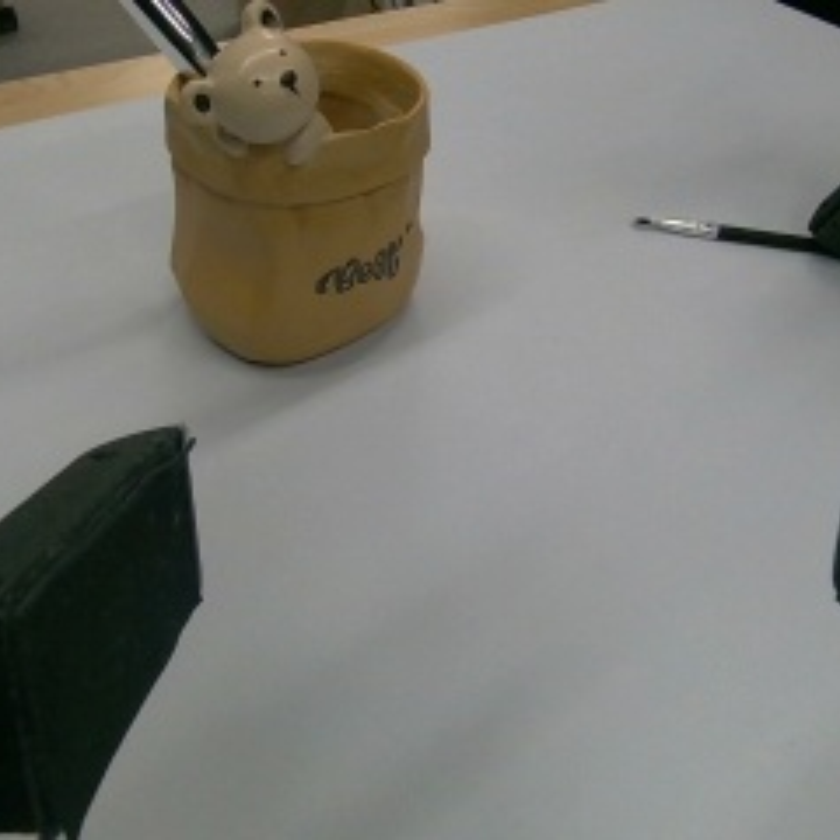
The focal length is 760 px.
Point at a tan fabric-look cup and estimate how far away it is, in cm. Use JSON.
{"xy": [295, 253], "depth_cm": 22.2}
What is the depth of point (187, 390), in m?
0.242
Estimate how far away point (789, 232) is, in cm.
34.3
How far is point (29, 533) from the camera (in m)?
0.070
